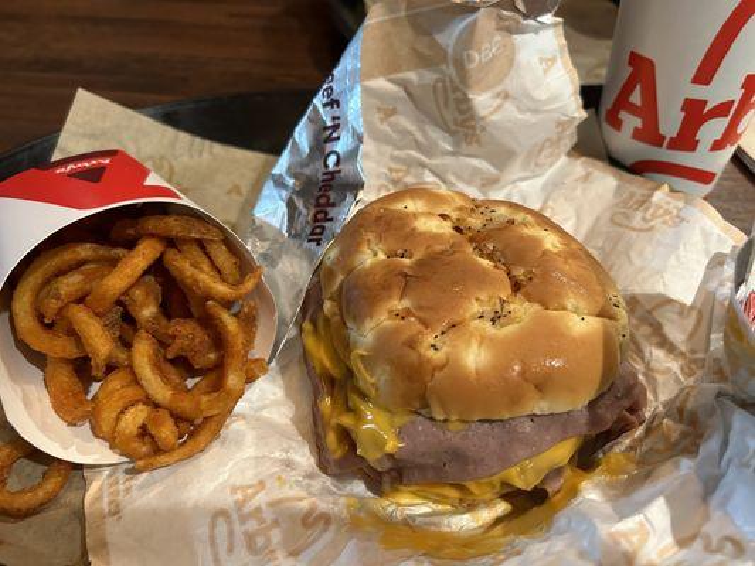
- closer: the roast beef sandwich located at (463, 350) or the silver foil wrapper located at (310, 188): roast beef sandwich
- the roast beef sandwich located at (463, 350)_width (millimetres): 117
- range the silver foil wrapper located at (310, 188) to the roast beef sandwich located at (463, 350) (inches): 4
